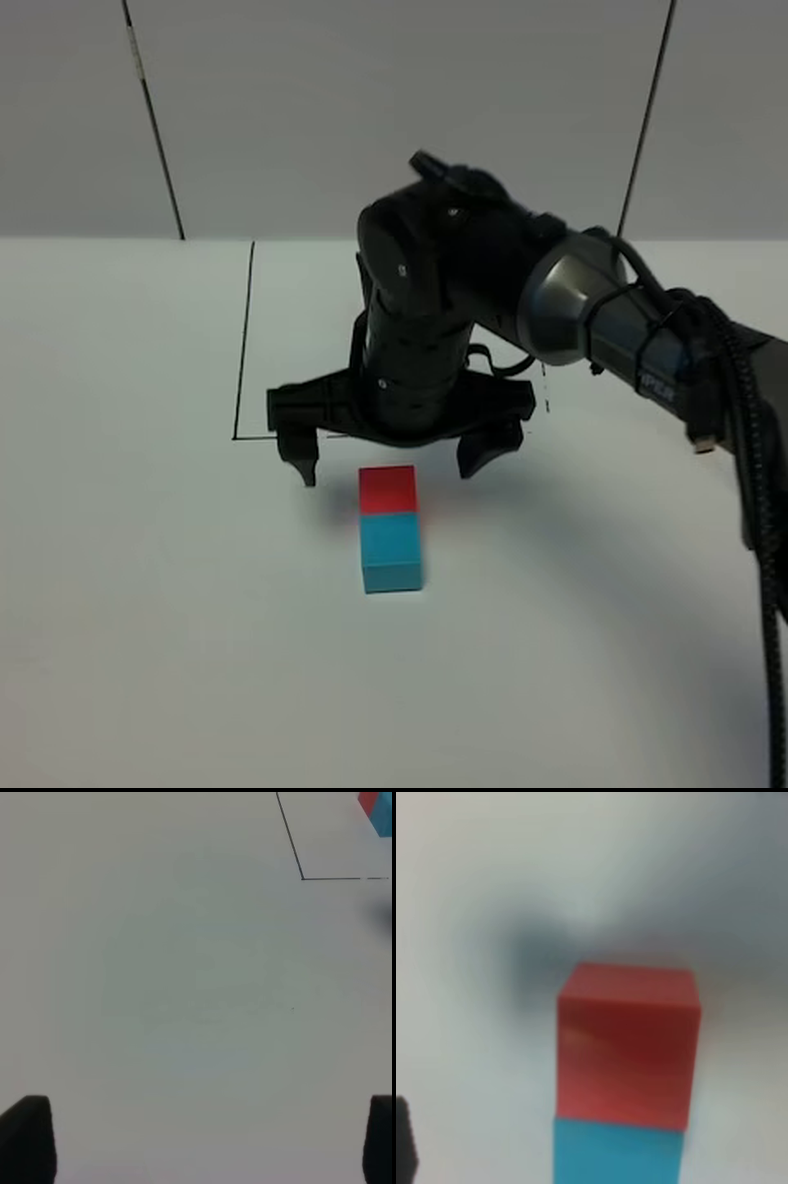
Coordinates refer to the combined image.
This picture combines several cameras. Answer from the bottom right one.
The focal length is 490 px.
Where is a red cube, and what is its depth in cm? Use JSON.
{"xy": [629, 1037], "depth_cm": 14.7}
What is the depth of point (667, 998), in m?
0.15
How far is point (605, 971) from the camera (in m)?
0.17
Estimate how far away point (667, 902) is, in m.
0.17
